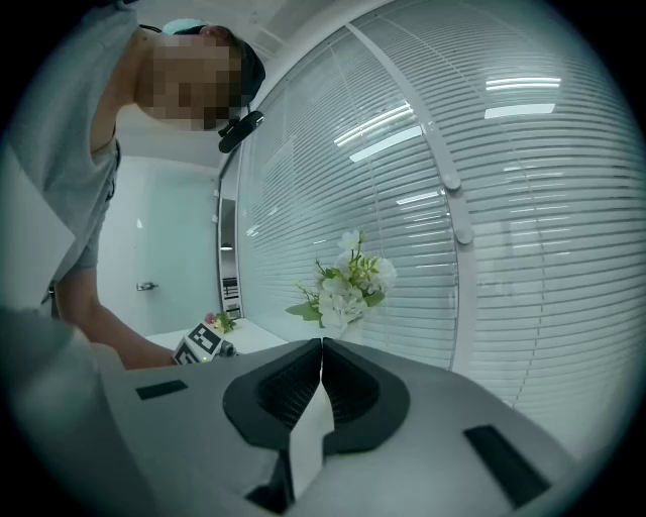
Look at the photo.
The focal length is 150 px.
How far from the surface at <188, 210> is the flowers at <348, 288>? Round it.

204 centimeters.

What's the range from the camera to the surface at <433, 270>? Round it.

27 centimeters.

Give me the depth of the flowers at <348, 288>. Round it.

18 centimeters.

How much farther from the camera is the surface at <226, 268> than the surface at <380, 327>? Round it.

143 centimeters.

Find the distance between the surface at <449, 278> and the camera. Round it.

25 centimeters.

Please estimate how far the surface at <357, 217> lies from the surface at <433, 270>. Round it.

22 centimeters.

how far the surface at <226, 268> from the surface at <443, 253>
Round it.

215 centimeters.

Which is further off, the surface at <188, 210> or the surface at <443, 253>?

The surface at <188, 210>.

